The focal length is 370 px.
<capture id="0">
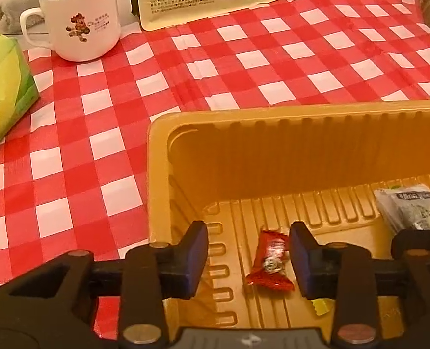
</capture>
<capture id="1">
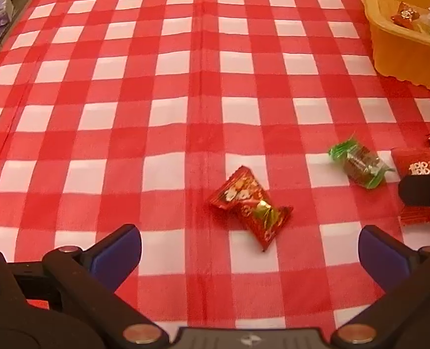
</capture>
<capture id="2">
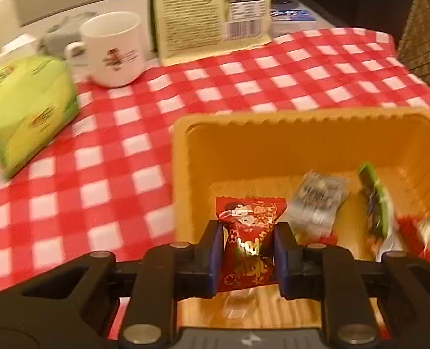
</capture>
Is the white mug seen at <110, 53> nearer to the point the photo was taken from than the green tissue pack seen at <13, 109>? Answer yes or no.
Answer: No.
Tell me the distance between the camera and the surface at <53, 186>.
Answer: 35.9 centimetres.
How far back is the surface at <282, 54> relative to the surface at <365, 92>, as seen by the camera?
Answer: 7.5 centimetres.
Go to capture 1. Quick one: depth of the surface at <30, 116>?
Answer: 27.1 centimetres.
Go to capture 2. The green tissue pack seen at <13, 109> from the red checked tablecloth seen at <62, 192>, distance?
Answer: 10.3 centimetres.
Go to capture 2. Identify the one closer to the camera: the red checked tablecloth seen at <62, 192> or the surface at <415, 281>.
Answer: The surface at <415, 281>.
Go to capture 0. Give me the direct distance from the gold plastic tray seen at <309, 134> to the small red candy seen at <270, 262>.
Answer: 8.7 centimetres.
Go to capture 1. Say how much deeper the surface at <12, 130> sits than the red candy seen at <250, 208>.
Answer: 5.4 centimetres.
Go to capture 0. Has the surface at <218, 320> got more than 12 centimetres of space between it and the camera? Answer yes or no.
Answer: Yes.
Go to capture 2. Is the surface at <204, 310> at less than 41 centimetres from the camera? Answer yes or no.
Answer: Yes.
